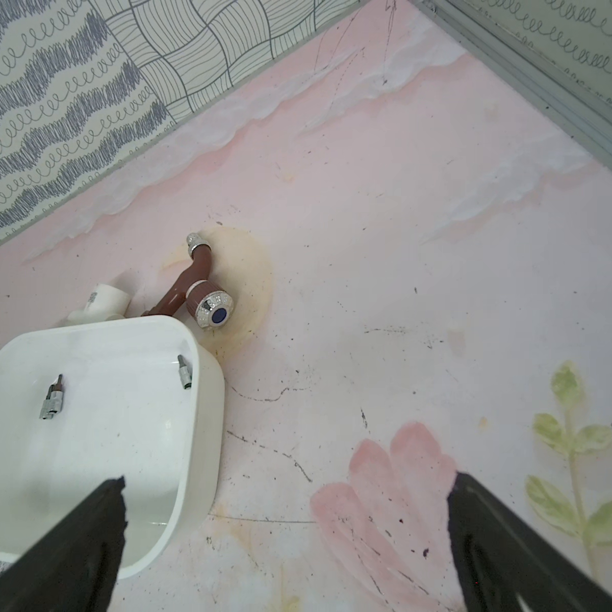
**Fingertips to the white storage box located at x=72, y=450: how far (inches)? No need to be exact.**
13 in

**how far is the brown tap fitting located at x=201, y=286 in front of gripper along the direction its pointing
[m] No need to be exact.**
0.22 m

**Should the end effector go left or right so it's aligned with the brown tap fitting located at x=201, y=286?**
left

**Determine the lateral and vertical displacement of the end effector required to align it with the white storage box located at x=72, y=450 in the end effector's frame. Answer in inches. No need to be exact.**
left by 8 in, down by 7 in

